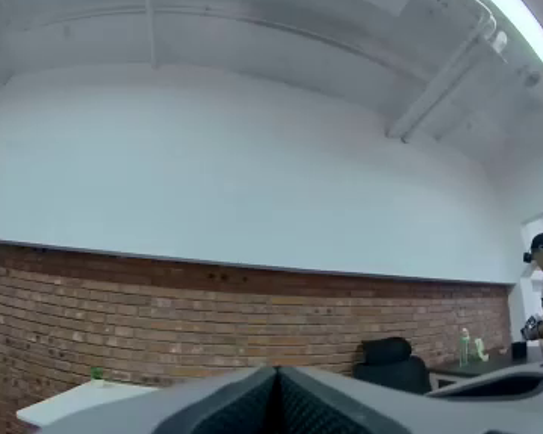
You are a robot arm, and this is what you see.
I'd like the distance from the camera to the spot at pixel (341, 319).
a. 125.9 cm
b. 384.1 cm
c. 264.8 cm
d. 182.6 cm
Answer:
a
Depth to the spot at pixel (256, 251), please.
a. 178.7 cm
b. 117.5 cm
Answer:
b
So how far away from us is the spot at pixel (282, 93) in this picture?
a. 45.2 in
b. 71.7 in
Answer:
b
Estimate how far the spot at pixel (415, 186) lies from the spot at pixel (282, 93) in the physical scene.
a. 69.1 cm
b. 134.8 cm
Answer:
b
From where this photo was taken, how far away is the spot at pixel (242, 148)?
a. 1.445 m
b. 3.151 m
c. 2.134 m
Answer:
a
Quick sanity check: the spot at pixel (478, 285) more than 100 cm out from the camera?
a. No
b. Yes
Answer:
b
